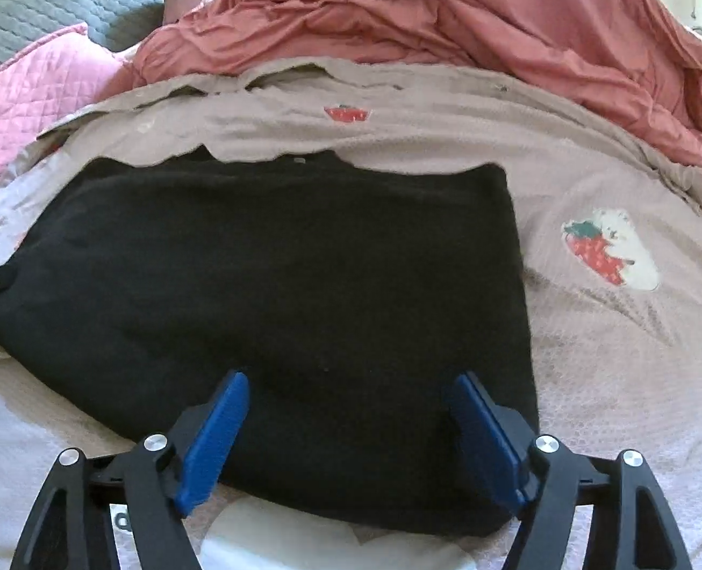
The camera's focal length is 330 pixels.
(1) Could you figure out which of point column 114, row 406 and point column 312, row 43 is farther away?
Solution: Point column 312, row 43.
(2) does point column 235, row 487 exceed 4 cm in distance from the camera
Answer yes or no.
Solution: Yes.
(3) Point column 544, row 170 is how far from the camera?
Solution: Approximately 27.0 cm.
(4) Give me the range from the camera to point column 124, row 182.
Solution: Approximately 22.7 cm.
